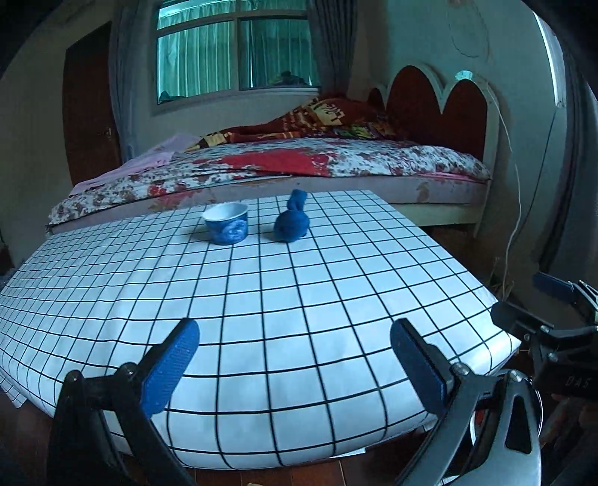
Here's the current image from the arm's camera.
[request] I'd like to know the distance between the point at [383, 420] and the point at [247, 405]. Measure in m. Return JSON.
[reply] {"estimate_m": 0.111}
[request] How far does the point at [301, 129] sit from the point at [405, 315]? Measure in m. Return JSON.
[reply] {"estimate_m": 1.414}
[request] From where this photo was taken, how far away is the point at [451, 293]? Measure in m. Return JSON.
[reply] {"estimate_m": 0.237}
